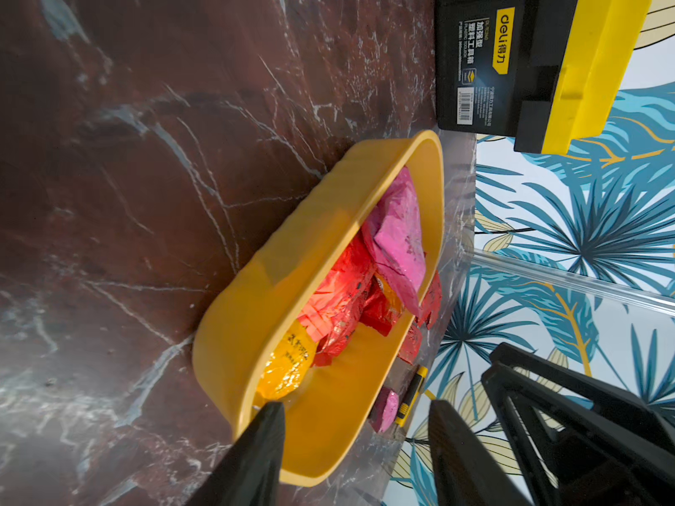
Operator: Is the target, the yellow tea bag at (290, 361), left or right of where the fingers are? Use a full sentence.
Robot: Aligning the TCP with the yellow tea bag at (290, 361) requires a shift to the left.
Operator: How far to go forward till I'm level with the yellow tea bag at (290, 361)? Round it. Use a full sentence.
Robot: Along where the gripper points, the separation between its tips and the yellow tea bag at (290, 361) is 6 cm.
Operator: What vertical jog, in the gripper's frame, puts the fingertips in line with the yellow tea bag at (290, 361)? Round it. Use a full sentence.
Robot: The up/down offset of the yellow tea bag at (290, 361) from the tool axis, in the gripper's own frame, is 4 cm down.
